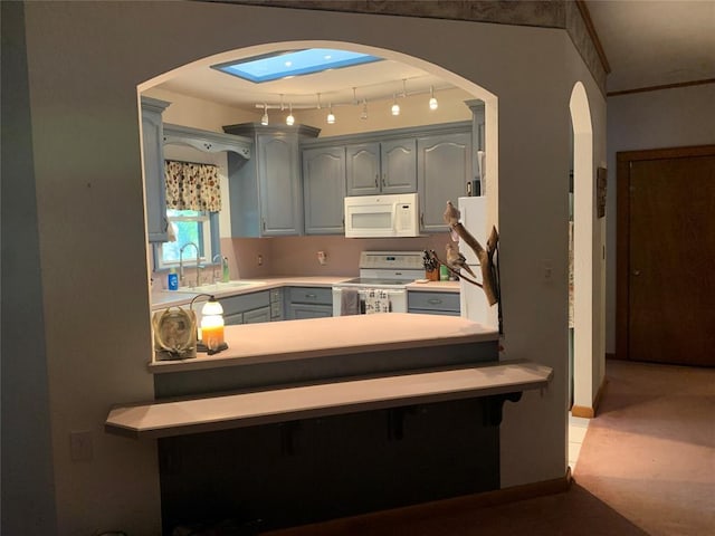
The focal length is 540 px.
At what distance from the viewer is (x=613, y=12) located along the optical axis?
10.3ft

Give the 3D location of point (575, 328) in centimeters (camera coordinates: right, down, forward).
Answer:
(152, 42, 379)

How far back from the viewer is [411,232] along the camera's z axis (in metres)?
4.87

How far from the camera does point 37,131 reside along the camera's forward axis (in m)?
2.01

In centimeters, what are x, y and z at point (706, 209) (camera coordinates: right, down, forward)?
(314, -53, 489)

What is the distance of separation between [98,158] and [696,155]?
4935 millimetres

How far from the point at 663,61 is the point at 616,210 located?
1467mm

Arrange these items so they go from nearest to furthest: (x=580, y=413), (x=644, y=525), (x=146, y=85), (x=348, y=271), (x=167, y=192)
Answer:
(x=146, y=85)
(x=644, y=525)
(x=580, y=413)
(x=167, y=192)
(x=348, y=271)

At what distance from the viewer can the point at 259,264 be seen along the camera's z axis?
231 inches

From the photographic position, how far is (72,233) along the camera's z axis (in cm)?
208

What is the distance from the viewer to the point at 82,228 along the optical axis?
209 centimetres

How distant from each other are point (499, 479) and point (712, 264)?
3500mm

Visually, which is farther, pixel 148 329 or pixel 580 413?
pixel 580 413

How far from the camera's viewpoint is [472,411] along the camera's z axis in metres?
2.65

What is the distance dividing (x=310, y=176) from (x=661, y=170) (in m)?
3.31

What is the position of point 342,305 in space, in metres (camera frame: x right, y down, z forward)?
(-0.14, 0.34, 4.94)

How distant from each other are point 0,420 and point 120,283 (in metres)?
0.69

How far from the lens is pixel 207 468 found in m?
2.31

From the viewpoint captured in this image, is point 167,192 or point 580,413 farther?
point 167,192

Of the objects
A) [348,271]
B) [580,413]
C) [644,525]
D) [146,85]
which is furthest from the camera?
[348,271]

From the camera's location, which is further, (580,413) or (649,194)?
(649,194)

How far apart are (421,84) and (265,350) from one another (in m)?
3.31

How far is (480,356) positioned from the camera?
264 centimetres
